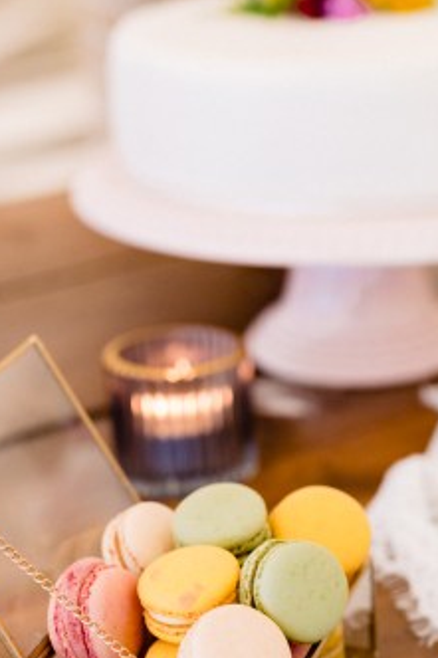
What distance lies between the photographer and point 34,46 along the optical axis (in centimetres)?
319

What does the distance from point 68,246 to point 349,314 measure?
47cm

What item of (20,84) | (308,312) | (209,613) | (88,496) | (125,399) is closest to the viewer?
(209,613)

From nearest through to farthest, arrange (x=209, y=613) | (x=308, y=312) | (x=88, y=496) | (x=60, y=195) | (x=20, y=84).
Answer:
(x=209, y=613) → (x=88, y=496) → (x=308, y=312) → (x=60, y=195) → (x=20, y=84)

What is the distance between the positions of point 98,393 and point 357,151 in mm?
324

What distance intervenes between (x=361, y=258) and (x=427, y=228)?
7 cm

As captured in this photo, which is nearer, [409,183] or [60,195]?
[409,183]

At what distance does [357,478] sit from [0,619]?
1.48 feet

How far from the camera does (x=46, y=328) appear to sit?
1.61 meters

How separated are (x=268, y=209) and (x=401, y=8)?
0.24m

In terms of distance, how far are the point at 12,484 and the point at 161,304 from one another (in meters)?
0.70

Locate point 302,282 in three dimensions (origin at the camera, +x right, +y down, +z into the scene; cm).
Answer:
(8, -4, 152)

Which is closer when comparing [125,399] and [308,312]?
[125,399]

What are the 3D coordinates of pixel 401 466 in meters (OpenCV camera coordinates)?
(0.14, 0.11, 1.21)

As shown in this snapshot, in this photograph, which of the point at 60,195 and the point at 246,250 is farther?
the point at 60,195

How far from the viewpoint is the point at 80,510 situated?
3.26 feet

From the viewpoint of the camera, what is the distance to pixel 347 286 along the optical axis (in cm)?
149

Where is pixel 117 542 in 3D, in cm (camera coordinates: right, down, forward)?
(-6, 12, 92)

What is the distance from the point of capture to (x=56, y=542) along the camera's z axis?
96 cm

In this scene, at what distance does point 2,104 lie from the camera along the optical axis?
2.72m

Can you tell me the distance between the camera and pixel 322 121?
1330mm

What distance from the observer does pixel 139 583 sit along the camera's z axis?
0.87m

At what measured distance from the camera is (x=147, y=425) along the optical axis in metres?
1.23
